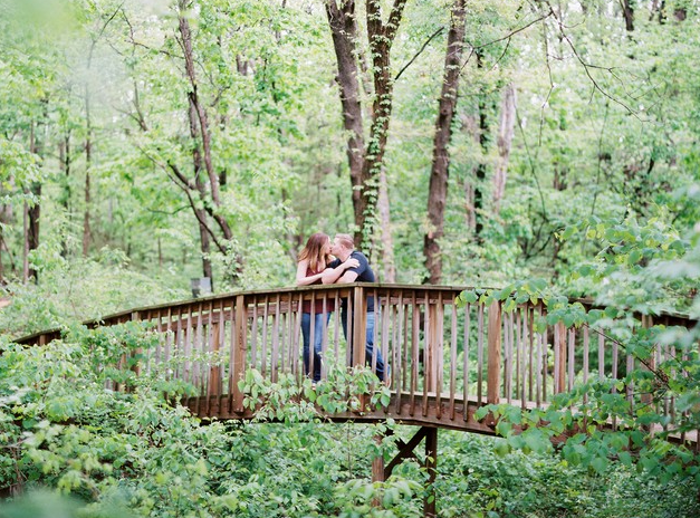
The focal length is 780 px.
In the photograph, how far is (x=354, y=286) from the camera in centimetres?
808

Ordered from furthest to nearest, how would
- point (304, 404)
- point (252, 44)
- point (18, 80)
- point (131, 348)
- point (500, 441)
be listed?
point (252, 44), point (18, 80), point (131, 348), point (304, 404), point (500, 441)

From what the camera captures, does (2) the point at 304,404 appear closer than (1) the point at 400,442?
Yes

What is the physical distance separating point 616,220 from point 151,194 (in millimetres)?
15160

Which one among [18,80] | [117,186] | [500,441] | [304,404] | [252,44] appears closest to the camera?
[500,441]

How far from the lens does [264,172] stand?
17.7 m

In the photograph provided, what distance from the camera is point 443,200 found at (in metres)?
15.6

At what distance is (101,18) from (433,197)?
23.5ft

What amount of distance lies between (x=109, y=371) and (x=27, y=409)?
9.54ft

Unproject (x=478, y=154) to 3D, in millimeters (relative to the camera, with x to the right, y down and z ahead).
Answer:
(2638, -2150, 16078)

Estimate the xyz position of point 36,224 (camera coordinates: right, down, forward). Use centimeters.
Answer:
(-901, -98, 2211)

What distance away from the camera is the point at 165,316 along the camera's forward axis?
30.5 feet

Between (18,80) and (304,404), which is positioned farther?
(18,80)

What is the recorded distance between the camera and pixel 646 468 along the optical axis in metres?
5.18

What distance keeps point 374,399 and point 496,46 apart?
8039 millimetres

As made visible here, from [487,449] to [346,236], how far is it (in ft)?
10.8

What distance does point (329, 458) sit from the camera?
25.6 feet

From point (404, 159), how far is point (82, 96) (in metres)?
7.86

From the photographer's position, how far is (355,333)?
8.05 meters

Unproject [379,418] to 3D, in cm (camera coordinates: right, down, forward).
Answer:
(29, 162, 805)

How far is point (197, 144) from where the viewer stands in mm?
17622

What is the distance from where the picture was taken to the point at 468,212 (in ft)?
60.5

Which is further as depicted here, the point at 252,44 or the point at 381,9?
the point at 252,44
